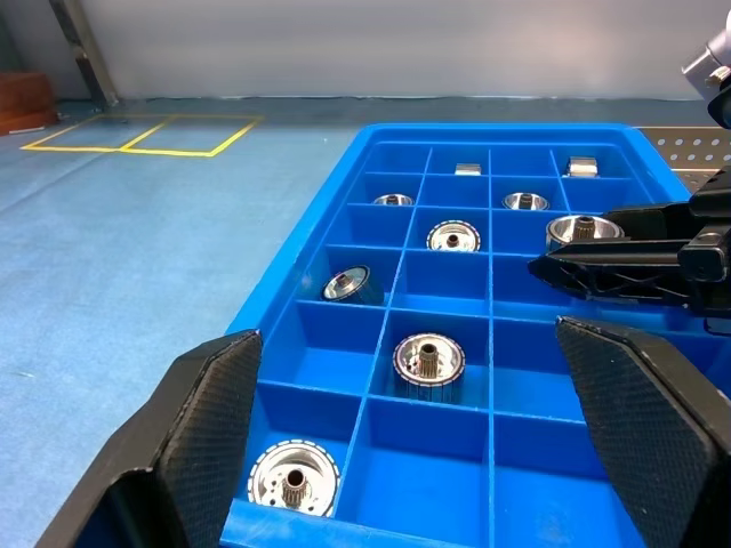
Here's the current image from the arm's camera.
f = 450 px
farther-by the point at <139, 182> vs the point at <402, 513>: 36.2 cm
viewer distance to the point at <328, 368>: 25.1 cm
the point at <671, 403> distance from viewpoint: 6.8 cm
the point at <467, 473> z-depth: 19.8 cm
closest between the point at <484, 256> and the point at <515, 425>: The point at <515, 425>
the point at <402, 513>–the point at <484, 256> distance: 15.4 cm
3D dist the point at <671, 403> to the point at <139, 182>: 59.3 cm
